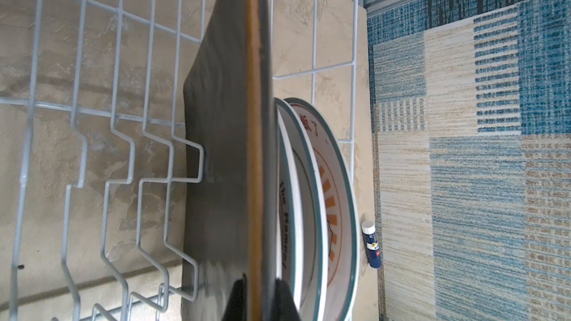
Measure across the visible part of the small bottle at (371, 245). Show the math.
Actual size ≈ 10.2 cm
Edges: (366, 220), (376, 268)
Apparent size = √((376 − 366)² + (268 − 220)²) = 49 px
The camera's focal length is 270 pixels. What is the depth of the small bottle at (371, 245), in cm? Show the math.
Depth = focal length × actual size / apparent size = 270 × 10.2 / 49 = 56.2 cm
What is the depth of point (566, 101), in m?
0.43
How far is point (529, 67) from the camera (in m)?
0.46
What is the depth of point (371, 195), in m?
0.59
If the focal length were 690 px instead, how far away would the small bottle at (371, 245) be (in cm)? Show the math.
Depth = focal length × actual size / apparent size = 690 × 10.2 / 49 = 143.6 cm
